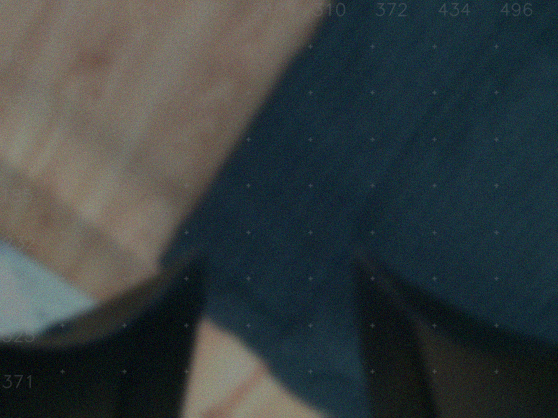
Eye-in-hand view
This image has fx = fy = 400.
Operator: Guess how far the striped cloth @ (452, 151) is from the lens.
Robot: Around 0.249 m
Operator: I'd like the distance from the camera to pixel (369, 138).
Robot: Around 0.247 m
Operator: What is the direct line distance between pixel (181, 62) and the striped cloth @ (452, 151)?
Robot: Around 0.181 m
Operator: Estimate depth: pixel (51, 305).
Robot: Around 0.257 m
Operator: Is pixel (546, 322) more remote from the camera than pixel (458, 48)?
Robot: Yes
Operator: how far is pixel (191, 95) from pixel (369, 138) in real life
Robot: Around 0.117 m
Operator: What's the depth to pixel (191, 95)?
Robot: Around 0.254 m
